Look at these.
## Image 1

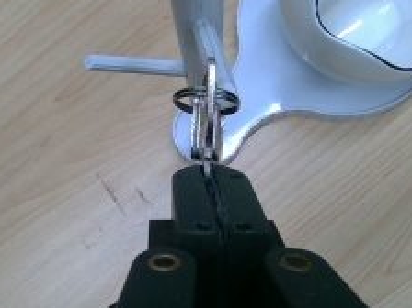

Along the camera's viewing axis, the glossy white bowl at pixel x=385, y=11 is 34.5 cm out.
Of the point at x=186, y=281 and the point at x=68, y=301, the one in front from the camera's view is the point at x=186, y=281.
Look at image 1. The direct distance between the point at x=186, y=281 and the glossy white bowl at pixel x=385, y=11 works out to 34.3 cm.
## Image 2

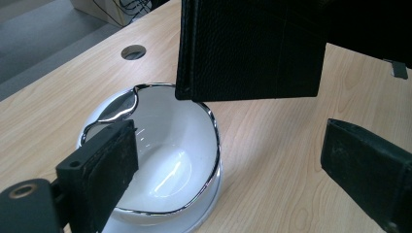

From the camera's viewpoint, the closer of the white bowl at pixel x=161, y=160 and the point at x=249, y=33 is the point at x=249, y=33.
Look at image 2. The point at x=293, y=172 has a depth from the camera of 26.9 cm.
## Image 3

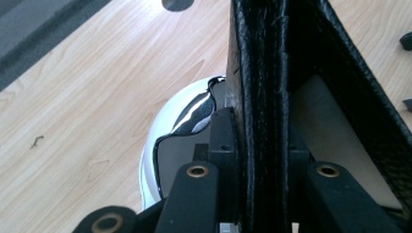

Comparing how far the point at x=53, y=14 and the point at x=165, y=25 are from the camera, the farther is the point at x=53, y=14.
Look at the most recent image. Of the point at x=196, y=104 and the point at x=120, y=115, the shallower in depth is the point at x=196, y=104.
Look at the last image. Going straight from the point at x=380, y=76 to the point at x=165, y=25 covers 29.1 cm.
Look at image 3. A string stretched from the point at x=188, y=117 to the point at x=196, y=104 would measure 1.2 cm.
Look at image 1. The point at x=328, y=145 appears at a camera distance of 33.8 cm.
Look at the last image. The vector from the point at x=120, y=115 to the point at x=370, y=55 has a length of 32.5 cm.
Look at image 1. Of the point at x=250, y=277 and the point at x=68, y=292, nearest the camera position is the point at x=250, y=277.
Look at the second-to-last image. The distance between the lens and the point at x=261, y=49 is 16.3 cm.
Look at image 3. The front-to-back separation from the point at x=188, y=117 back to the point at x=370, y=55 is 13.7 cm.
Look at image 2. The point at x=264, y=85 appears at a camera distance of 17.8 cm.
